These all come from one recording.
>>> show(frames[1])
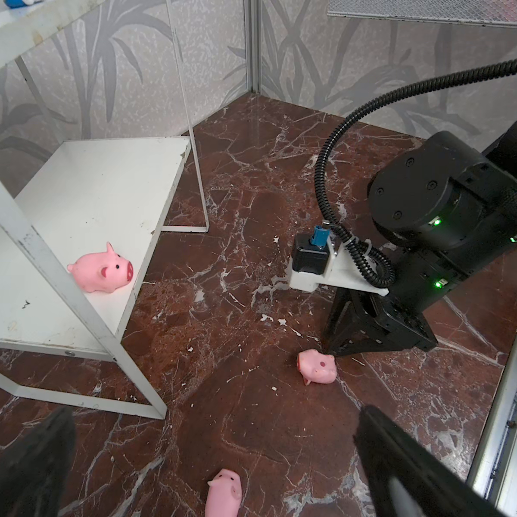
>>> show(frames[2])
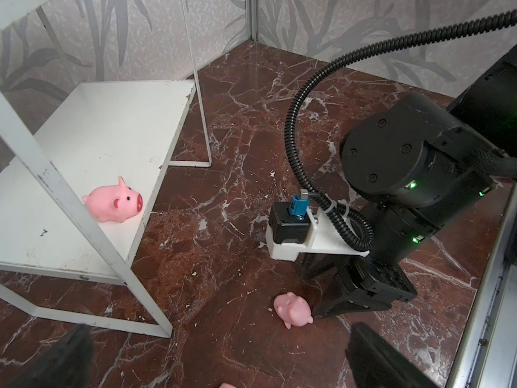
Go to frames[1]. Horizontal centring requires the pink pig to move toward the right.
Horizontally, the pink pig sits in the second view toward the left.
